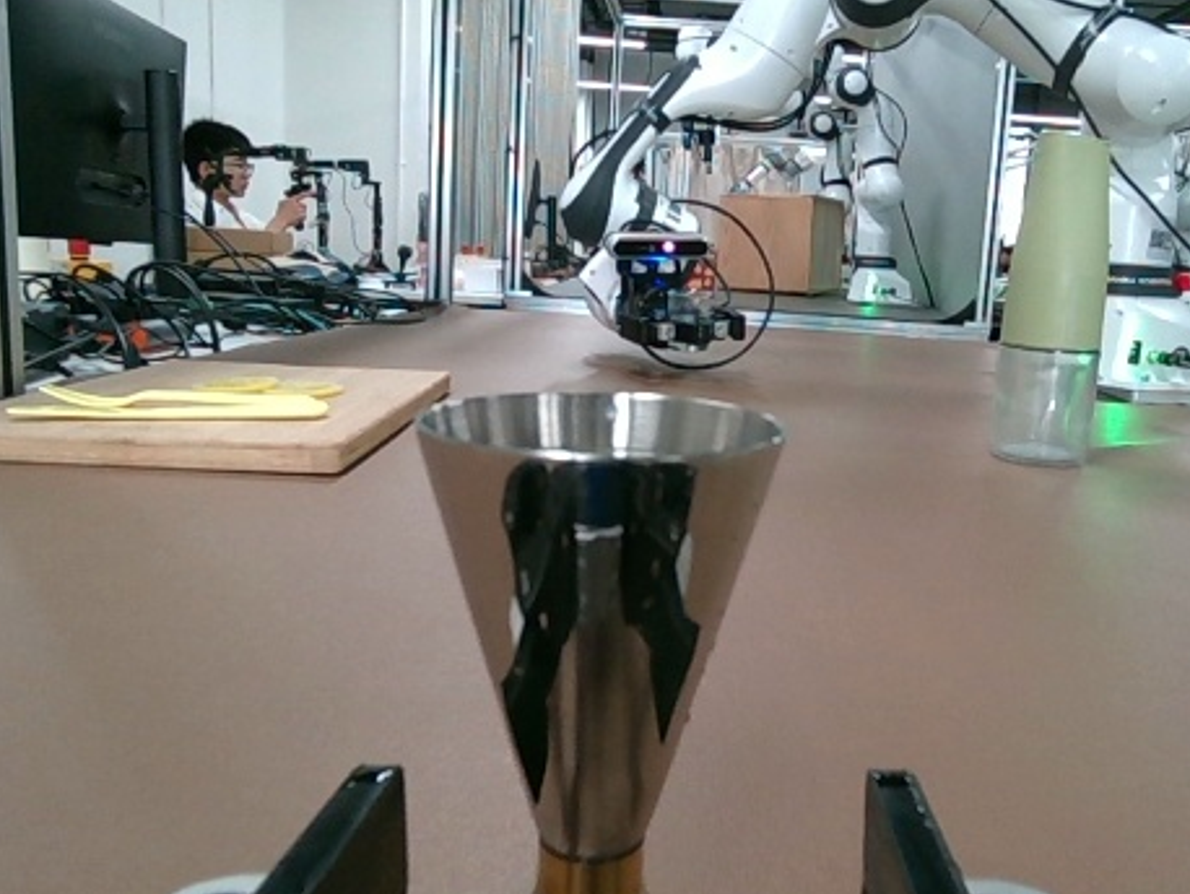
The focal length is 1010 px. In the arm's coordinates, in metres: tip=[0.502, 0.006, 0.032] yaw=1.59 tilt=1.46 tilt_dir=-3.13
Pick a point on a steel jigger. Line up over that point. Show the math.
Steel jigger: at (598, 648)
Going straight down, the gripper lands at: (637, 804)
Gap right in the picture ≈ -0.003 m
Gap up in the picture ≈ -0.043 m, after correcting for the viewing angle (in raw pixels, the point is above the landing spot)
Picture right, in the arm's axes = (cos(yaw), sin(yaw)) = (cos(1.59), sin(1.59)) = (-0.019, 1.000)
Picture up, in the arm's axes = (-sin(yaw), cos(yaw)) = (-1.000, -0.019)
Move = gap right · picture right + gap up · picture up = -0.003 · (-0.019, 1.000) + (-0.043) · (-1.000, -0.019) = (0.043, -0.002) m
Target = tip + move = (0.502, 0.006) + (0.043, -0.002) = (0.545, 0.004) m
Distance to move = √(0.043² + (-0.002)²) = 0.043 m
Already lined up (within 0.02 m)? 0.043 ≥ 0.02, so no
